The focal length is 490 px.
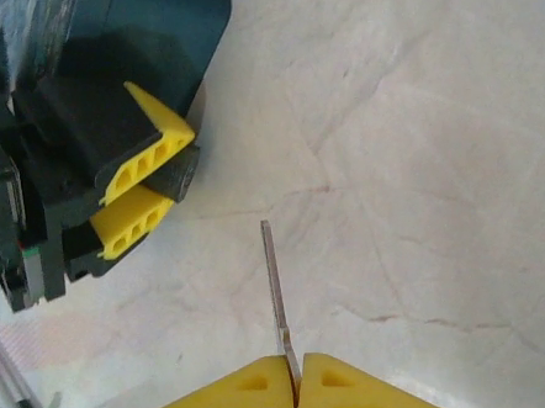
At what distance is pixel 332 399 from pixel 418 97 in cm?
11.6

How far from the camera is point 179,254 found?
0.941ft

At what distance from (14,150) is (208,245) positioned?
110 mm

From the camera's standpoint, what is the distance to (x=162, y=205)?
0.250 metres

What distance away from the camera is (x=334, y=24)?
18.7 centimetres

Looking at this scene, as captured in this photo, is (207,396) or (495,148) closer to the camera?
(207,396)

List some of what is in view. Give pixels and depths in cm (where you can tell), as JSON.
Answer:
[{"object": "padlock", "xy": [185, 168], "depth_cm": 24.1}, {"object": "thin silvery key", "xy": [275, 280]}]

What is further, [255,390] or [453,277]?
[453,277]

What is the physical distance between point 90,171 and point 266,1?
4.25 inches

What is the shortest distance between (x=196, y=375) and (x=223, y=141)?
13.3cm

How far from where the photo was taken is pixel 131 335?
1.124 feet

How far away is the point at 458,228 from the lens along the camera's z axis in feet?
0.492

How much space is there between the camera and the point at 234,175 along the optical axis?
0.241 metres

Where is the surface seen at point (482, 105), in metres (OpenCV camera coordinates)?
(0.063, -0.030, 0.143)

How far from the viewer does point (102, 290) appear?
38.2cm

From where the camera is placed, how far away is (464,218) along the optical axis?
5.84 inches

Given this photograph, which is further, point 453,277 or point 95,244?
point 95,244

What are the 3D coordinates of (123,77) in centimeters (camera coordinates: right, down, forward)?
(-6.9, -5.9, 22.6)
